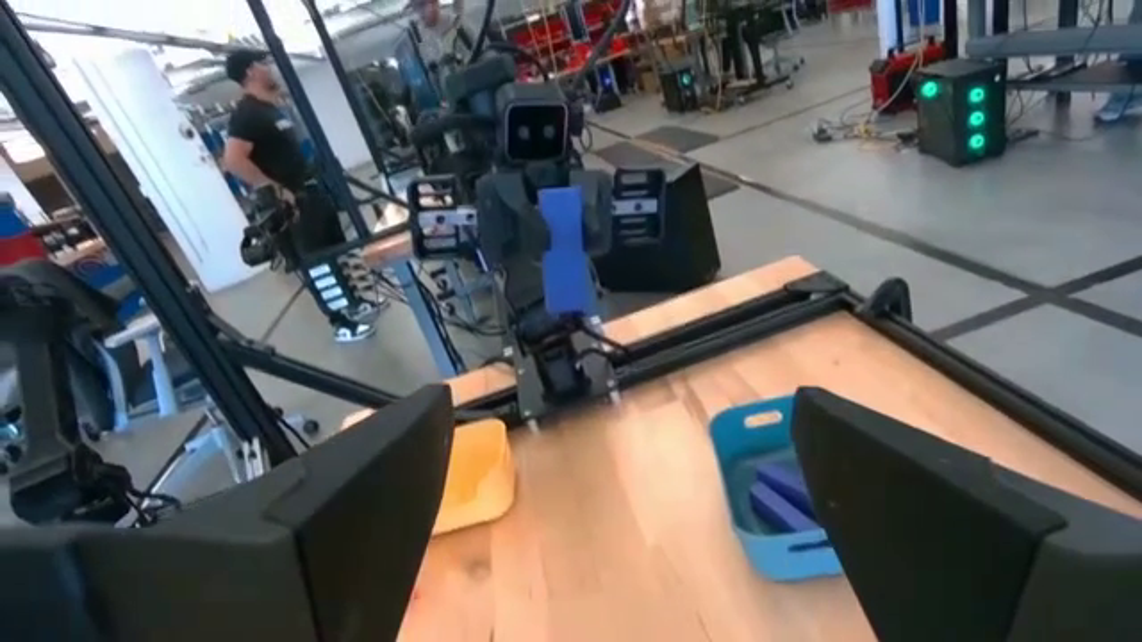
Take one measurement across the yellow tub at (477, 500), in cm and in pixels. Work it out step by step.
Physical size ≈ 11.0 cm
Opposite edges: (471, 525), (494, 419)
Apparent size = sqrt((494 - 471)^2 + (525 - 419)^2) = 108 px
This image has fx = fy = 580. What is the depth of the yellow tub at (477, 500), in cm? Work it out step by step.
Depth = focal length * physical size / apparent size = 580 * 11.0 / 108 = 59.1 cm
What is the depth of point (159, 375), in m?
2.245
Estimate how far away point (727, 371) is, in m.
0.686
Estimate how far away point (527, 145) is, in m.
0.423
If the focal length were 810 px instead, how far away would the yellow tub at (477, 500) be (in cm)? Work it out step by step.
Depth = focal length * physical size / apparent size = 810 * 11.0 / 108 = 82.5 cm
